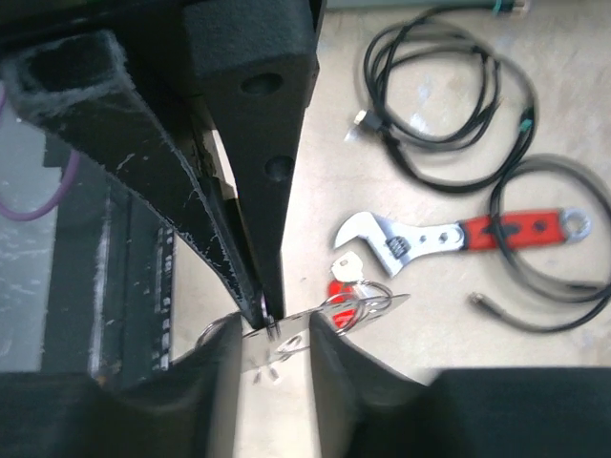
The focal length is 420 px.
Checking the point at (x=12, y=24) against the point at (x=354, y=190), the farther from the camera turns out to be the point at (x=354, y=190).
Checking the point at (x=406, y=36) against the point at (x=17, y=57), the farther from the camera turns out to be the point at (x=406, y=36).
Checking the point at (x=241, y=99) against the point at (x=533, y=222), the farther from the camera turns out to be the point at (x=533, y=222).
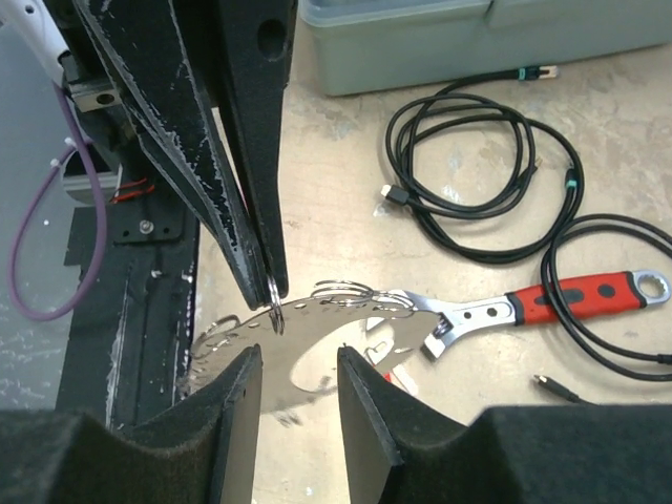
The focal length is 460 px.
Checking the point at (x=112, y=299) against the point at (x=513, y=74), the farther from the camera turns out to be the point at (x=513, y=74).
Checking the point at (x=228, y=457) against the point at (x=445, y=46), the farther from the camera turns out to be the point at (x=445, y=46).
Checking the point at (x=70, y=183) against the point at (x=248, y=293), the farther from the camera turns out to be the point at (x=70, y=183).
